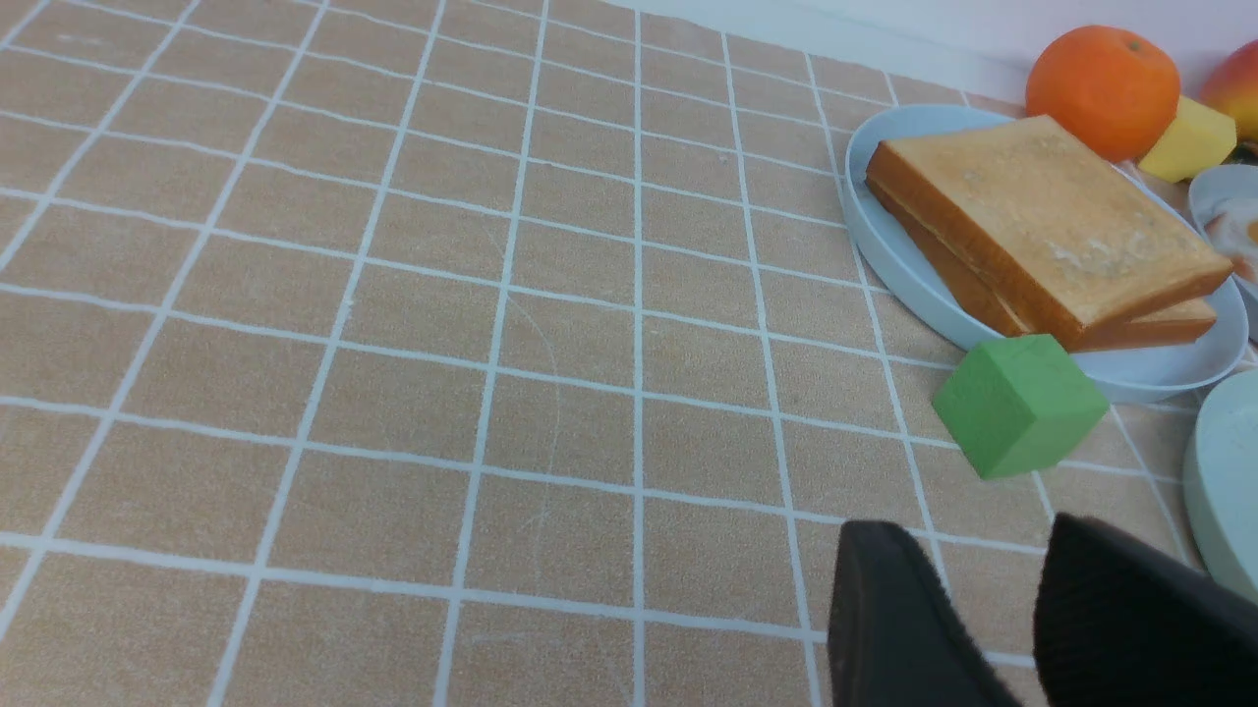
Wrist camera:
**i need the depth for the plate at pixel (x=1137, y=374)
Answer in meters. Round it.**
0.37 meters or so.

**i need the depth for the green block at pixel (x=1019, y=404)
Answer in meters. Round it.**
0.29 meters or so.

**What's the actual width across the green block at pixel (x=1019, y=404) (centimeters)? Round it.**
Approximately 5 centimeters.

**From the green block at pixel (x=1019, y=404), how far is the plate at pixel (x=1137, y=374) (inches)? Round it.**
Best guess: 5 inches.

